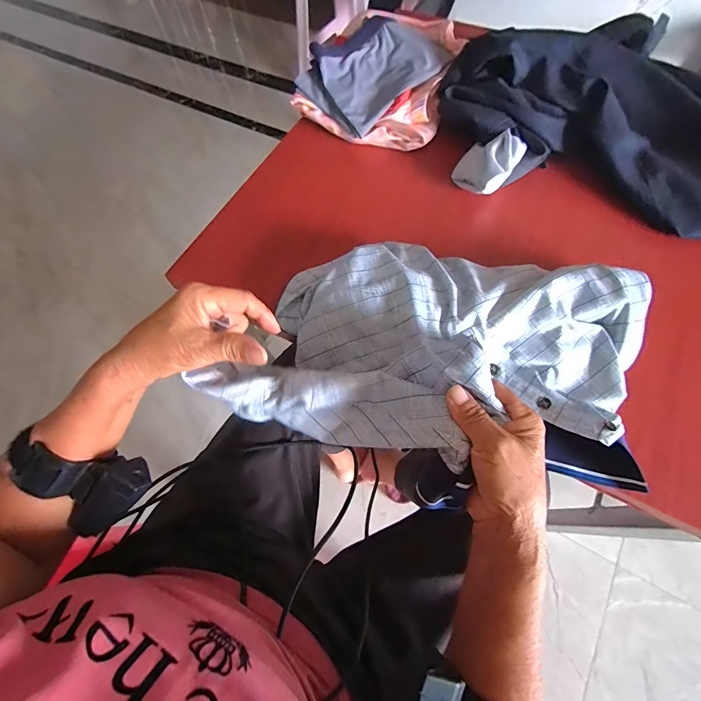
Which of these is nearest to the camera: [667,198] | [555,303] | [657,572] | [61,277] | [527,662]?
[527,662]

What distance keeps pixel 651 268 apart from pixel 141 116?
6.433ft

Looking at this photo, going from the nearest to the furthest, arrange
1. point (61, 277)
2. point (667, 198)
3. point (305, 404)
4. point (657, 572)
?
point (305, 404) < point (667, 198) < point (657, 572) < point (61, 277)

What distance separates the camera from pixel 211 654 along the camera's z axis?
243 millimetres

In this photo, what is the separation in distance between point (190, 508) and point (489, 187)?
0.53 meters

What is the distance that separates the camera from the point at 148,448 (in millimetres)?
895

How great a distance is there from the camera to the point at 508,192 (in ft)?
1.70

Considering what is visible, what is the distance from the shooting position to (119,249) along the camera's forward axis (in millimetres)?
1272

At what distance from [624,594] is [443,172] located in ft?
3.01

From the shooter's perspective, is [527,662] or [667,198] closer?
[527,662]

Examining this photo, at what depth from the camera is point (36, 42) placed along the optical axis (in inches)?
67.83

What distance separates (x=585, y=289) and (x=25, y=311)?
145.8 centimetres

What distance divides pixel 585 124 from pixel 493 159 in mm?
139

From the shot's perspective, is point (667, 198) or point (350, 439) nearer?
point (350, 439)

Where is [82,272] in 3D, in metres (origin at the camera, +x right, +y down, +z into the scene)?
(-0.846, -0.247, 1.186)

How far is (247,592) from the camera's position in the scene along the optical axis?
34.1 centimetres

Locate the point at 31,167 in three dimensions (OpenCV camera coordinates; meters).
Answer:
(-1.407, -0.808, 1.656)

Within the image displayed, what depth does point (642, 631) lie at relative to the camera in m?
0.77

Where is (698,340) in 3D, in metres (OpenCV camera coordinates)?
(0.389, -0.011, 0.420)

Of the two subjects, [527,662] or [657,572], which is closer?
[527,662]

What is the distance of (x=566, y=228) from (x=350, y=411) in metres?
0.39

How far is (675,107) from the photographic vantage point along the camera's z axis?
0.47m

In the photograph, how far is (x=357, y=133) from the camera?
1.780ft
